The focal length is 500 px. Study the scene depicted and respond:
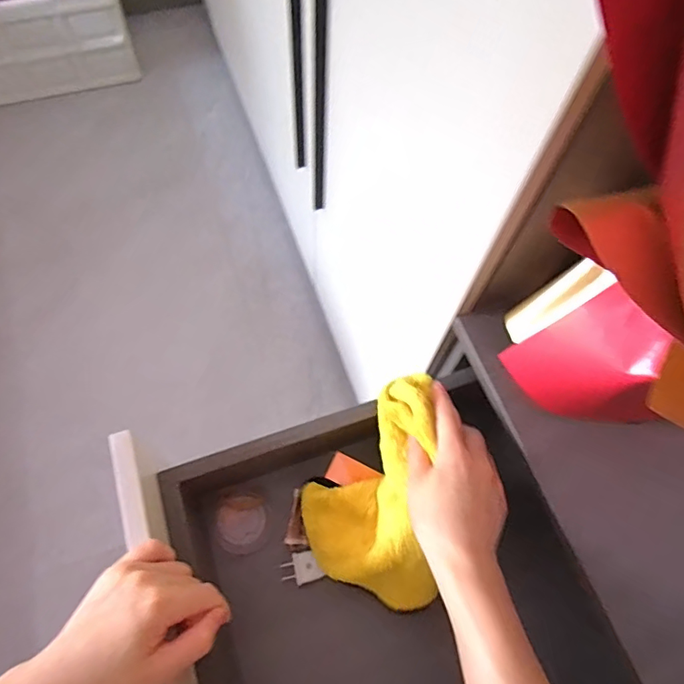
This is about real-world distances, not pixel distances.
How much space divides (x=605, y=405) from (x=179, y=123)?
4.896ft

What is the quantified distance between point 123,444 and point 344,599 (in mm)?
275

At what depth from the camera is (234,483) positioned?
1.848 feet

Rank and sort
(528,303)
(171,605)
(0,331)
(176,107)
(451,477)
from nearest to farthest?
(171,605), (451,477), (528,303), (0,331), (176,107)

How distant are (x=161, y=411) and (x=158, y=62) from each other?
113.7cm

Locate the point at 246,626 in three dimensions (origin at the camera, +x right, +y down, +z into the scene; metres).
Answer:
(-0.099, 0.295, 0.515)

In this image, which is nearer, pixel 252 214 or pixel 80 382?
pixel 80 382

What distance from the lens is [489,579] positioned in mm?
347

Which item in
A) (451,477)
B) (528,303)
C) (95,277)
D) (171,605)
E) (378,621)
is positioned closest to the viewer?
(171,605)

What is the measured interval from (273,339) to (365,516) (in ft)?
2.50

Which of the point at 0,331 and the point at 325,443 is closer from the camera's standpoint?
the point at 325,443

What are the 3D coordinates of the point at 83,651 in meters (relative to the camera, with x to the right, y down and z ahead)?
(-0.164, 0.197, 0.316)

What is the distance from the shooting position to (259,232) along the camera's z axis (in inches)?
54.49

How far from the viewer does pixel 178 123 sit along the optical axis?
151.4 cm

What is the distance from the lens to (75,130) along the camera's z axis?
4.834 feet

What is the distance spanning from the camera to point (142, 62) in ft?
5.00

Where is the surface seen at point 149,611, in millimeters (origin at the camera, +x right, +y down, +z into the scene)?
(-130, 182, 335)

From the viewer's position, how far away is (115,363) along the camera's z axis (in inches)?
48.99

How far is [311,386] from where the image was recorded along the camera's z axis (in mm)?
1105

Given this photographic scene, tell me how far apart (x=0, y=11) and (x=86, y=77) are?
243mm

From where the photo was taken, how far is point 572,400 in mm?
429

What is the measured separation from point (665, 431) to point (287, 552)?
1.286 ft
